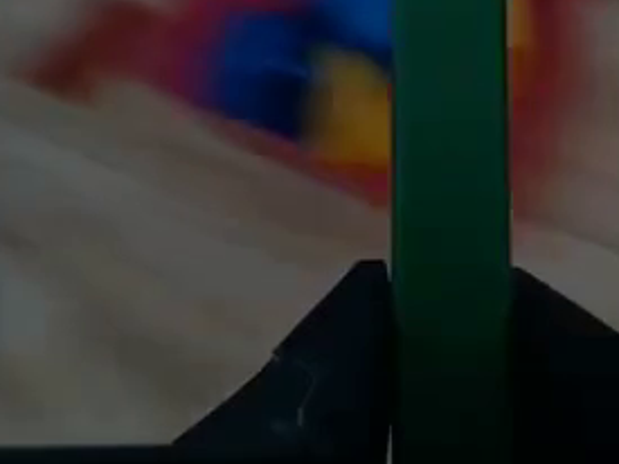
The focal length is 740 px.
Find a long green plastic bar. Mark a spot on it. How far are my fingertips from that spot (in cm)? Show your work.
Where the fingertips would meet: at (446, 294), depth ≈ 10.9 cm
Long green plastic bar: at (451, 93), depth ≈ 9.3 cm
Ahead = object depth - fingertip depth = 9.3 - 10.9 = -1.6 cm
Right of the fingertips ≈ -0.1 cm
Down from the fingertips ≈ -2.8 cm
Straight-line distance = sqrt(ahead^2 + right^2 + down^2) = sqrt((-1.6)^2 + (-0.1)^2 + (-2.8)^2) = 3.2 cm
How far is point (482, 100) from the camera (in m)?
0.09
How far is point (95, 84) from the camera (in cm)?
44.5
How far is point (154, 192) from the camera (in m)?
0.39
